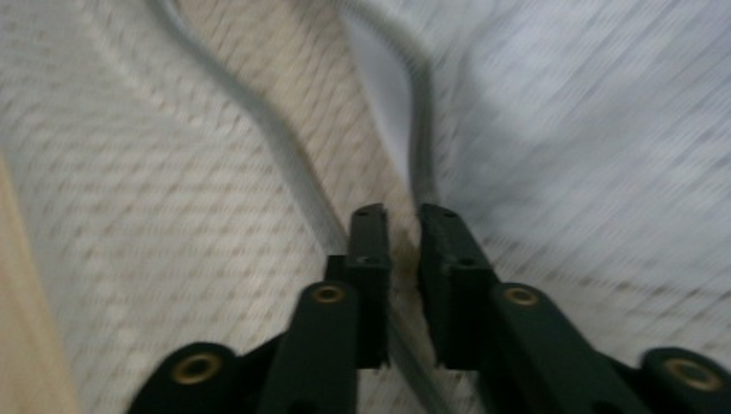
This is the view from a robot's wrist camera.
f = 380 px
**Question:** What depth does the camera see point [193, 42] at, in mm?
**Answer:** 168 millimetres.

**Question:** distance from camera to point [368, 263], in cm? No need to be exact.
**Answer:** 8 centimetres.

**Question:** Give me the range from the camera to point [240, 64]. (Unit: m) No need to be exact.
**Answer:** 0.17 metres.

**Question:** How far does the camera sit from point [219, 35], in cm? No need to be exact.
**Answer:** 17 centimetres.

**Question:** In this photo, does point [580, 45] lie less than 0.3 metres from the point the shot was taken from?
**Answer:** Yes.

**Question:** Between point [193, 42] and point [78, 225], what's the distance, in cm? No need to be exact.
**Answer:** 9 centimetres.

